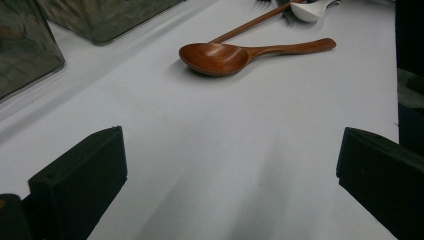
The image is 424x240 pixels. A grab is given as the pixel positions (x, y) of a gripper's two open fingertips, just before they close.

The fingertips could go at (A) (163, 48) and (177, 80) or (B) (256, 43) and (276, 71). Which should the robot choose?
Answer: B

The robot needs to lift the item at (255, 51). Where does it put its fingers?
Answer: [[241, 41], [268, 81]]

